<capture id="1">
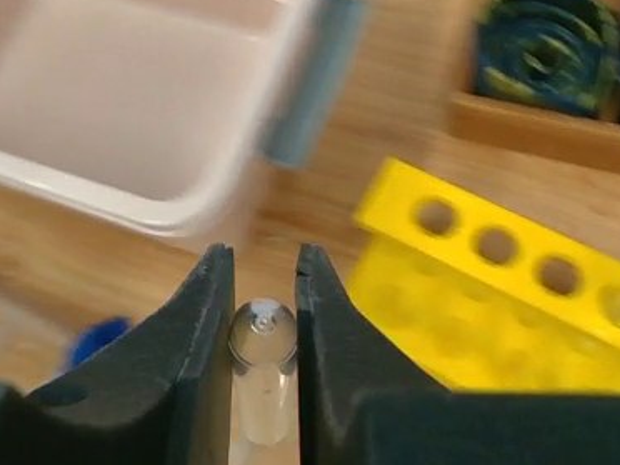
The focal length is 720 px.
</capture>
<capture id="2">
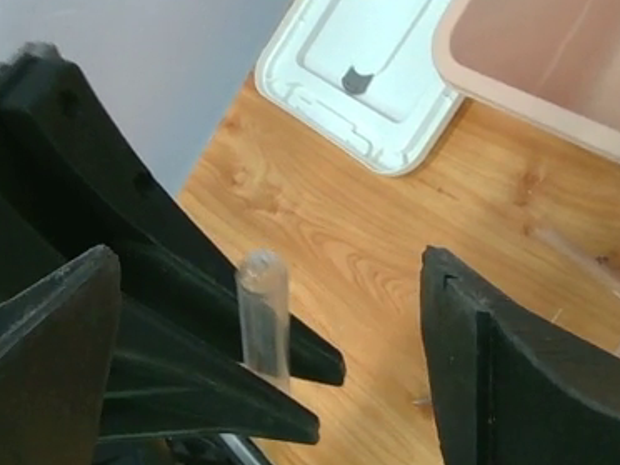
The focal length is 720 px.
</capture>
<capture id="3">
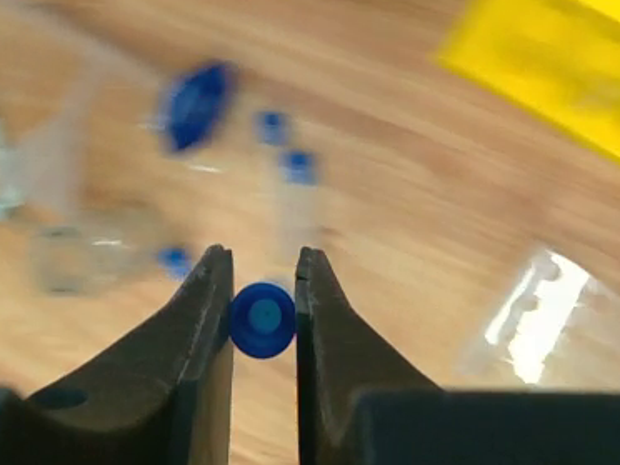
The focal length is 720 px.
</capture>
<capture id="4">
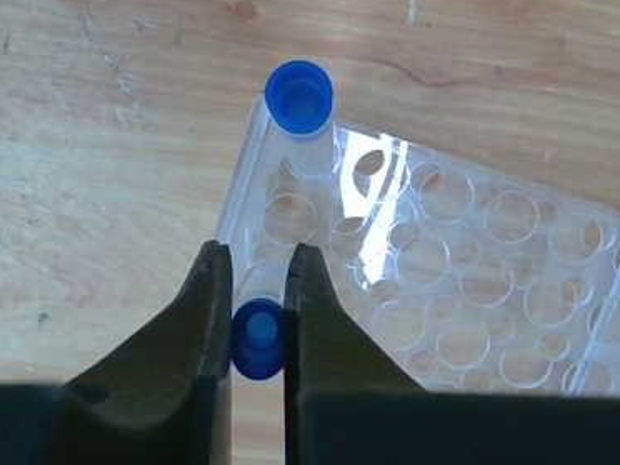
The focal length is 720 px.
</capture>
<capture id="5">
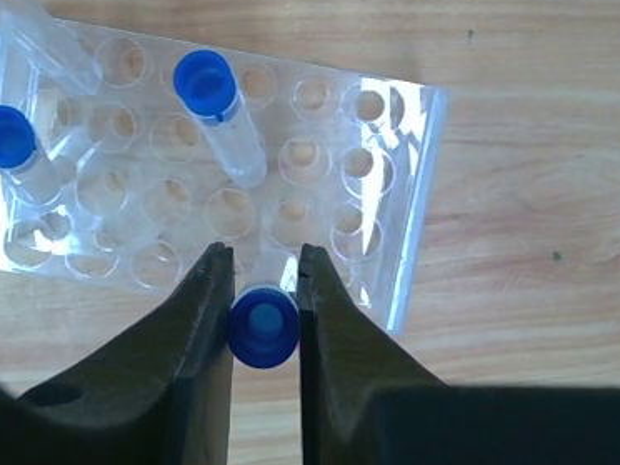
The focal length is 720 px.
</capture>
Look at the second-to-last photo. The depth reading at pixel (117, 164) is 219 millimetres.
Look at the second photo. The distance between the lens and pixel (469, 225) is 526 millimetres.
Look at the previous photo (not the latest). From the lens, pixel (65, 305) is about 230 millimetres away.
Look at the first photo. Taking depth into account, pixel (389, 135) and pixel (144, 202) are 208 millimetres apart.
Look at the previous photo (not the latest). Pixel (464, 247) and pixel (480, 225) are 9 millimetres apart.
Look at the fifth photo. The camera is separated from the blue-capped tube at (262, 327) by 115 millimetres.
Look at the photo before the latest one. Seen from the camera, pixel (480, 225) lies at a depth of 227 millimetres.
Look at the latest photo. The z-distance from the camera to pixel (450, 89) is 237 millimetres.
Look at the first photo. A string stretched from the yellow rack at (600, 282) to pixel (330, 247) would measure 168 millimetres.
